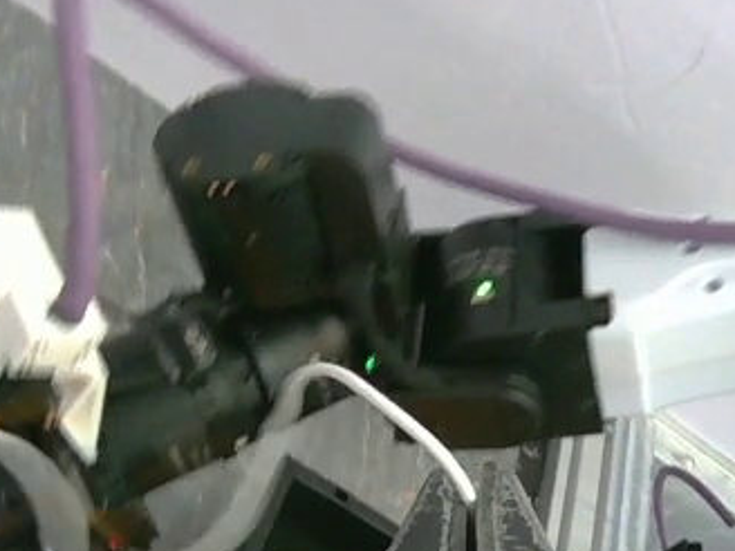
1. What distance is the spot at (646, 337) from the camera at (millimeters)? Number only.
315
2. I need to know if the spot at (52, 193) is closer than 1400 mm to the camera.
yes
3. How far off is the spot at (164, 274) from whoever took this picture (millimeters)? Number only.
606
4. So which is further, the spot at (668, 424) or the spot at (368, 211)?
spot at (668, 424)
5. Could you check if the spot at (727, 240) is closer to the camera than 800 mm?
yes
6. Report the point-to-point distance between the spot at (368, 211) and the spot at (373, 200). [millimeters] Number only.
4
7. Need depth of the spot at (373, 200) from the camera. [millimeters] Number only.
306
